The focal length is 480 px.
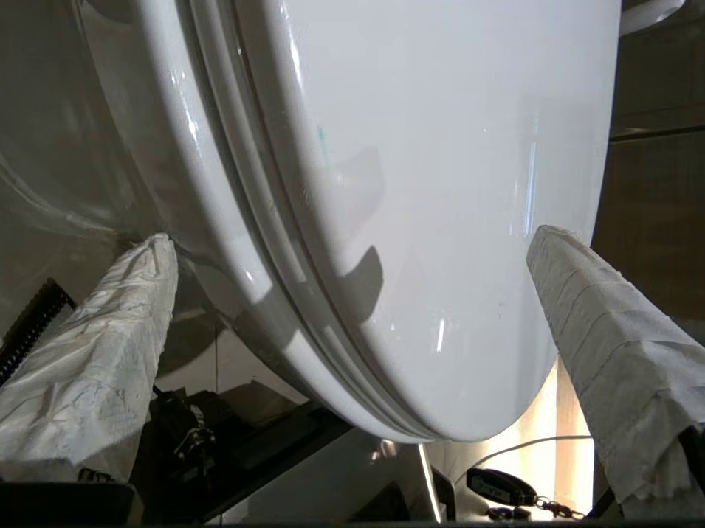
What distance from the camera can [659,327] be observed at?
9.5 centimetres

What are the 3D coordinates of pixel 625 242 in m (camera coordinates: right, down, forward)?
(0.848, -0.065, 1.588)

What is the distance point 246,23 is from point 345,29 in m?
0.03

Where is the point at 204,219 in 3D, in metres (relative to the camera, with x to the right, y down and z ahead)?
(-0.050, -0.015, 0.160)

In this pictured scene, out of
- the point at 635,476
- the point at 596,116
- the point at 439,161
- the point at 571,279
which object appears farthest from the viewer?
the point at 596,116

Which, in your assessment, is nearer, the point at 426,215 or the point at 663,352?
the point at 663,352

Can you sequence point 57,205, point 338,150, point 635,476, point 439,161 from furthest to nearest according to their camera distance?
point 57,205
point 439,161
point 338,150
point 635,476

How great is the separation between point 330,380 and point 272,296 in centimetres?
5.0

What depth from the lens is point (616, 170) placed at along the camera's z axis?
159.3 centimetres

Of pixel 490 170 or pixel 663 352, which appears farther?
pixel 490 170

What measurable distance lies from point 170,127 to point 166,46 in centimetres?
2.3

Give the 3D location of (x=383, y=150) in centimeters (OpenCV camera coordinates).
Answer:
(1.0, -4.0, 17.0)

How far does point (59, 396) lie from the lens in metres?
0.07

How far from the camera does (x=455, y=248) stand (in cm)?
21.7

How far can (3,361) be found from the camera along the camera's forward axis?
46.5cm

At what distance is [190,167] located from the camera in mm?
151

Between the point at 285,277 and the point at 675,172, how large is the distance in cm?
165.5

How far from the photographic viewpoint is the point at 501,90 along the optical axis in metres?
0.24

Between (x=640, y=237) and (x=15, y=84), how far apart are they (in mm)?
1644

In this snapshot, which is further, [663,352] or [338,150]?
[338,150]

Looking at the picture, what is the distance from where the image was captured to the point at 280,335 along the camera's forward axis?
0.18m

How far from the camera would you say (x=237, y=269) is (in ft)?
0.55

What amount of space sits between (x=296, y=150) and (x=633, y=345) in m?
0.10
